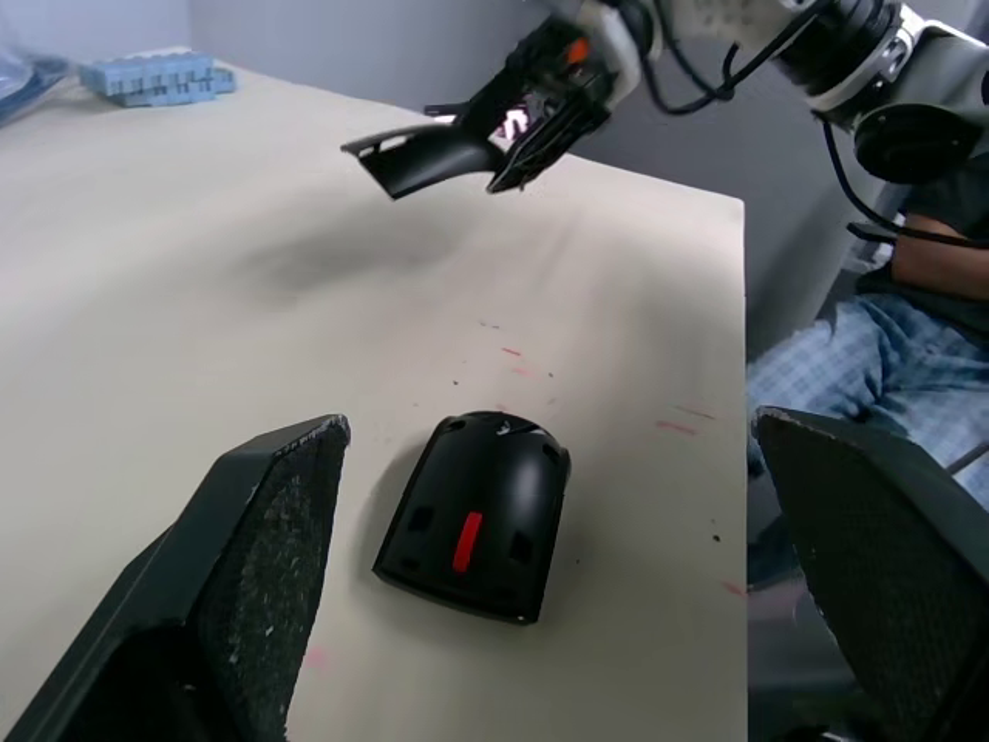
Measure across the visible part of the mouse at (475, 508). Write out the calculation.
Actual size ≈ 5.6 cm
Endpoints: (407, 485), (555, 535)
Apparent size = √((555 - 407)² + (535 - 485)²) = 156 px
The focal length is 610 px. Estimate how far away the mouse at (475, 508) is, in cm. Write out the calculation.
Depth = focal length × actual size / apparent size = 610 × 5.6 / 156 = 21.9 cm
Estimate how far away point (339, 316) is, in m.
0.348
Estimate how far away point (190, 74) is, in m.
0.658
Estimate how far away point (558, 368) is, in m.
0.341
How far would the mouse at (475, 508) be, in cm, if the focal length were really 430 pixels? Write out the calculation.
Depth = focal length × actual size / apparent size = 430 × 5.6 / 156 = 15.4 cm
